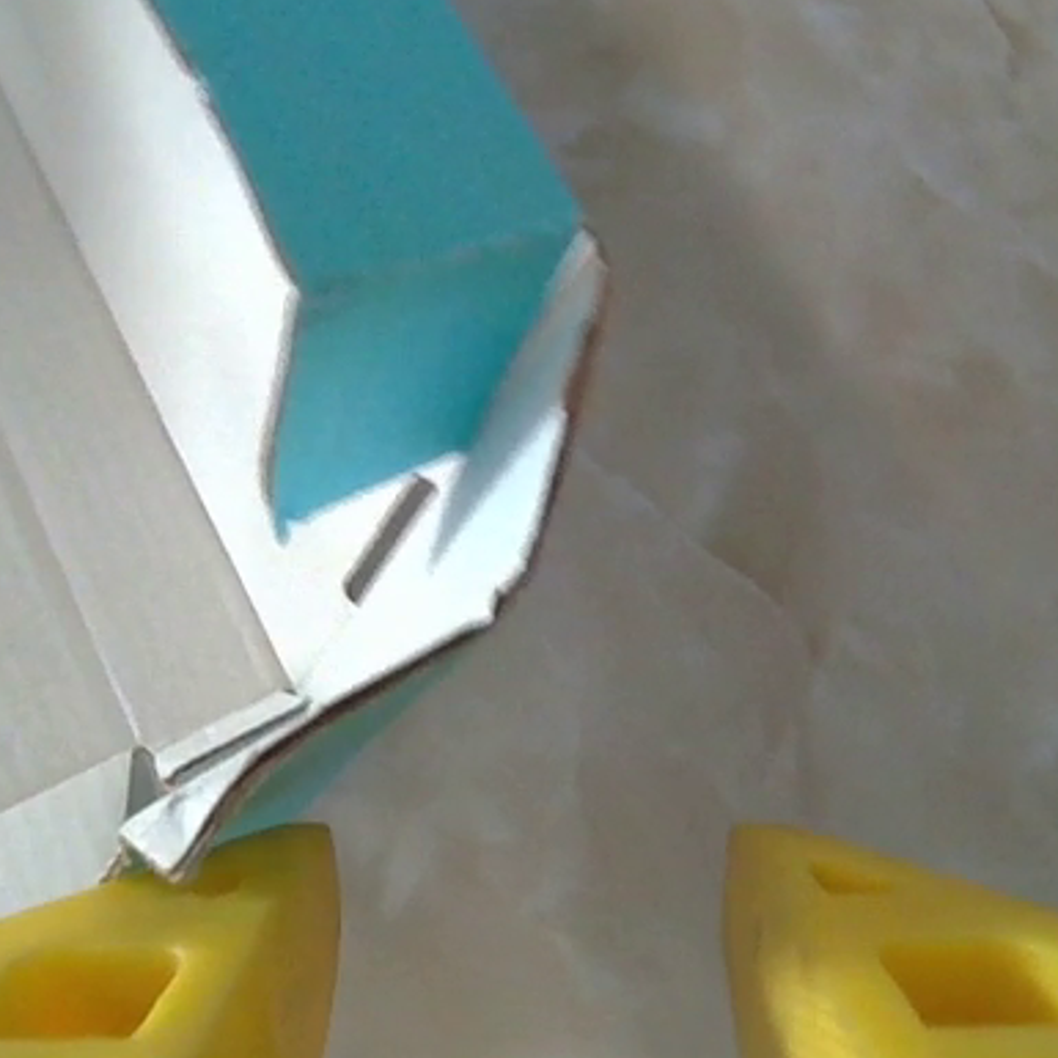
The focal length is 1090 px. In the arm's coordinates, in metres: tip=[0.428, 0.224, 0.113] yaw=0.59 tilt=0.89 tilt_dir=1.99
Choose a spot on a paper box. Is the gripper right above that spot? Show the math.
Paper box: pixel (177, 474)
Going straight down, the gripper lands at: (415, 917)
Offset right in the image ≈ -0.048 m
Offset up in the image ≈ 0.076 m
Image right, in the arm's axes = (cos(yaw), sin(yaw)) = (cos(0.59), sin(0.59)) = (0.831, 0.556)
Image up, in the arm's axes = (-sin(yaw), cos(yaw)) = (-0.556, 0.831)
Move = offset right · image right + offset up · image up = -0.048 · (0.831, 0.556) + 0.076 · (-0.556, 0.831) = (-0.082, 0.036) m
Target = tip + move = (0.428, 0.224) + (-0.082, 0.036) = (0.346, 0.260) m
Distance to move = √((-0.082)² + 0.036²) = 0.090 m
Lined up (within 0.02 m)? 0.090 ≥ 0.02, so no
